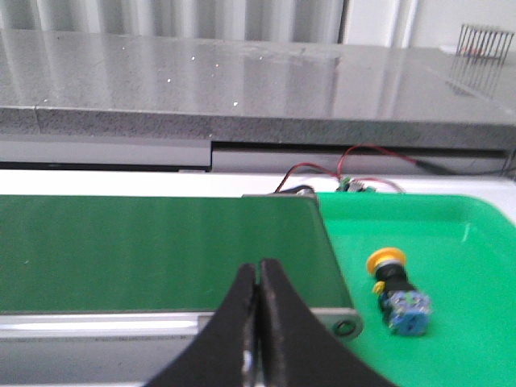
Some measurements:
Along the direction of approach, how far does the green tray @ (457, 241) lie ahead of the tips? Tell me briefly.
0.311 m.
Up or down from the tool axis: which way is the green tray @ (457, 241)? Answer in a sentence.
Shift down.
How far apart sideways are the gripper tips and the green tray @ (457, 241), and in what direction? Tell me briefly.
About 0.227 m to the right.
